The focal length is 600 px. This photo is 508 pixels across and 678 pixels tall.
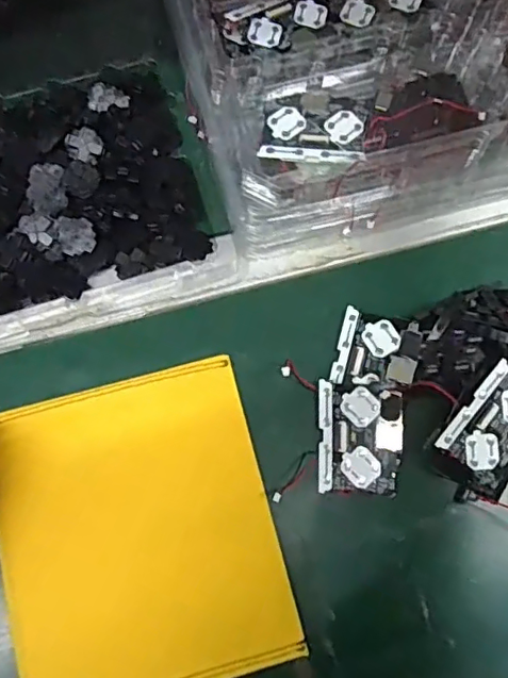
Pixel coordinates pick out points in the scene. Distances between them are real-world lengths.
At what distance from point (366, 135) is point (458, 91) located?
0.066 metres

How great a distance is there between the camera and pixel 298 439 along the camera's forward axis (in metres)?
0.360

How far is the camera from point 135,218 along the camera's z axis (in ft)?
1.234

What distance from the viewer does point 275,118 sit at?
359 millimetres

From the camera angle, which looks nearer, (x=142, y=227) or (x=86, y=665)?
(x=86, y=665)

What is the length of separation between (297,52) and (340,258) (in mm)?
133

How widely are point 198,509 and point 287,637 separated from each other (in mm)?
83

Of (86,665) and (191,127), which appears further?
(191,127)

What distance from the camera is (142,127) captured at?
0.385 meters

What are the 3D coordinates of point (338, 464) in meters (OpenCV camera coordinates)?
(0.049, 0.073, 0.357)

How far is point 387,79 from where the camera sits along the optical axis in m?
0.365

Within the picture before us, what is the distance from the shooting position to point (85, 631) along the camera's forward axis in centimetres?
33.4

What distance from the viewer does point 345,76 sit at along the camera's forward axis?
14.40 inches

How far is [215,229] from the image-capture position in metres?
0.382

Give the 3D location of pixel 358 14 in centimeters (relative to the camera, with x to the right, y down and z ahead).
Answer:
(6.8, -21.2, 37.9)

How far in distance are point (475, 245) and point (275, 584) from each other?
24.8cm

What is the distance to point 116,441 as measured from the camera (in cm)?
35.1

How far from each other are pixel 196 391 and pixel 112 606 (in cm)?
12.7

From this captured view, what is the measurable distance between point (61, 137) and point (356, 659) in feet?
1.164

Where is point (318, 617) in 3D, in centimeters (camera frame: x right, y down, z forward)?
(3.6, 15.5, 34.3)

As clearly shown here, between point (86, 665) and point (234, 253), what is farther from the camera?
point (234, 253)
